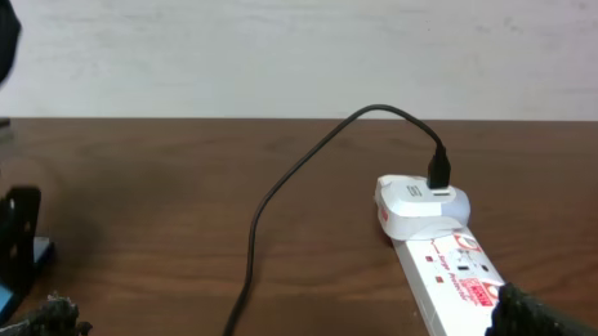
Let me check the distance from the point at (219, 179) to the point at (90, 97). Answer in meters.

Looks like 0.27 m.

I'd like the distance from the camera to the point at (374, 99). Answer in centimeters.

Around 61 cm.

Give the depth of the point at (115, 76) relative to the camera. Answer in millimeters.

Its depth is about 570 mm.

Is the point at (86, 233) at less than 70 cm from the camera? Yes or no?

yes

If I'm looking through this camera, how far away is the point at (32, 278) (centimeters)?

29 cm, roughly.

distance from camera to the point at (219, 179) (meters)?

I'd estimate 0.46 m.

